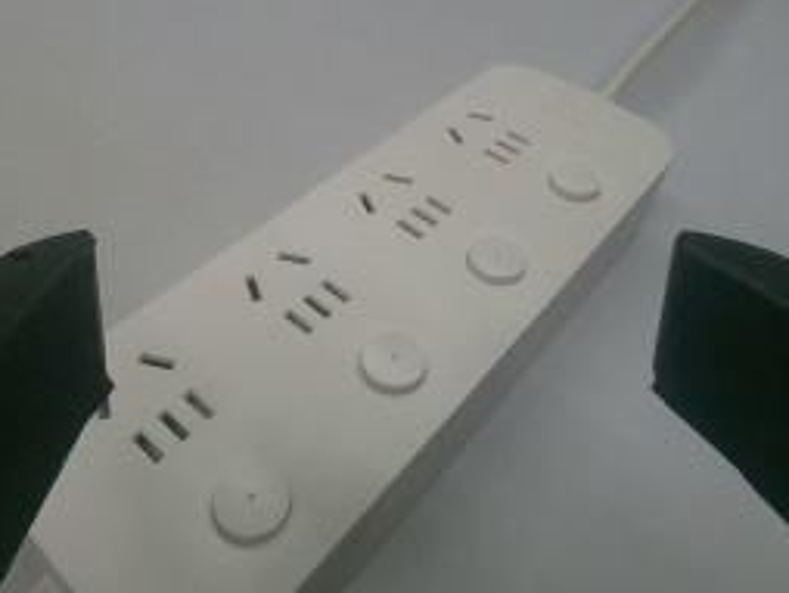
The camera sees the round button near (392, 361) at a depth of fifteen centimetres.
